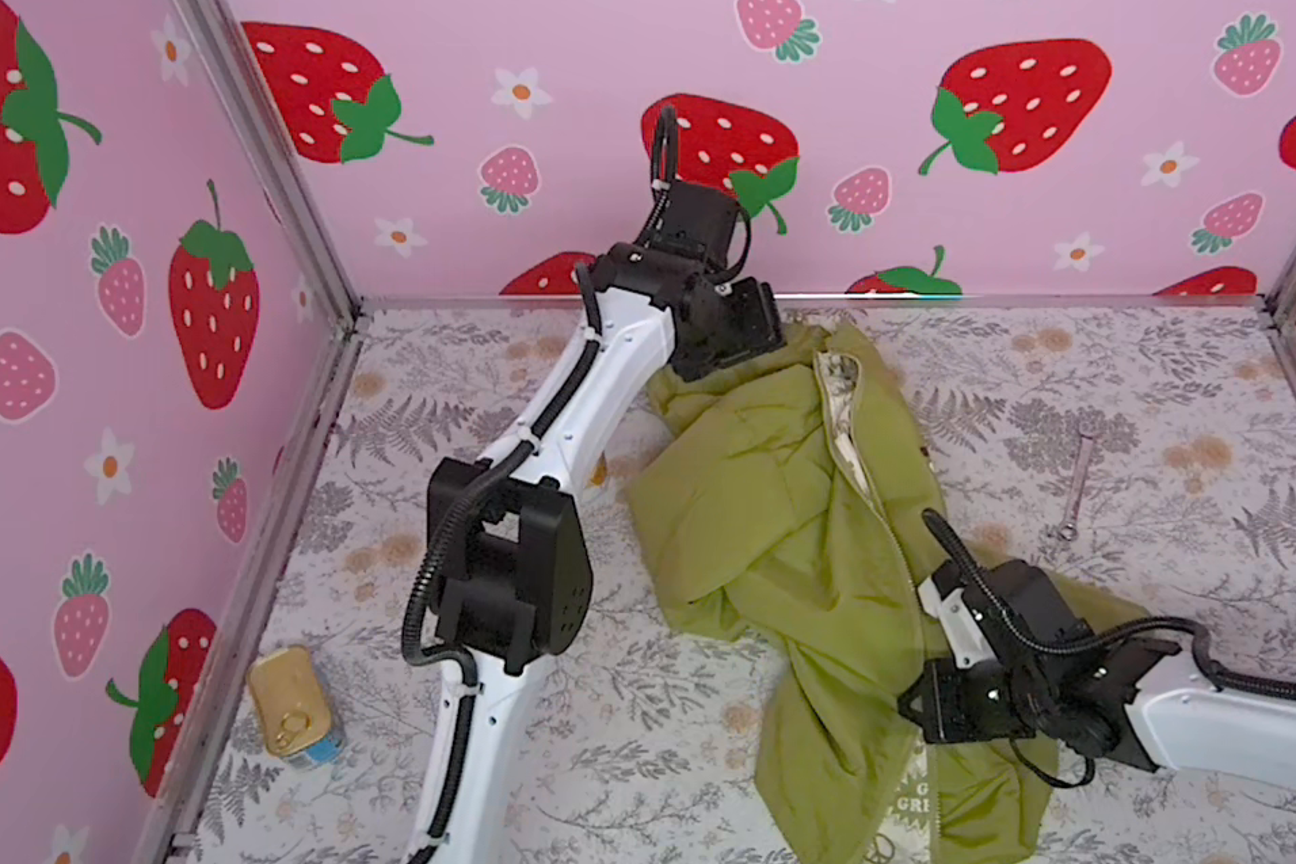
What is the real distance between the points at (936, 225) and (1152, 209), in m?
0.257
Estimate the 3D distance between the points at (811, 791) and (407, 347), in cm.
71.2
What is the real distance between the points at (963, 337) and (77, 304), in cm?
90.2
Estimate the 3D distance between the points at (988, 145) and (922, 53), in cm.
14.2
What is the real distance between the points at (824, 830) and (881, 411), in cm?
39.6
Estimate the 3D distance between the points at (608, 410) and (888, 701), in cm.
40.2
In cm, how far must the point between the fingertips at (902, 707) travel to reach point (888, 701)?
1.4
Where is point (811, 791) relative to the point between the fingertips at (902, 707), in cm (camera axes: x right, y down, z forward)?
-8.4, 5.5, -5.2
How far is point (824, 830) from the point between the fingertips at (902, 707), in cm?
12.9
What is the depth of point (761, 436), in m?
0.993
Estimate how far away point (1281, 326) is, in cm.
126.8
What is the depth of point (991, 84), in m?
1.048
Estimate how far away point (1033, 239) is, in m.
1.208
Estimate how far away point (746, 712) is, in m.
0.912
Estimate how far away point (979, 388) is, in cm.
116.3
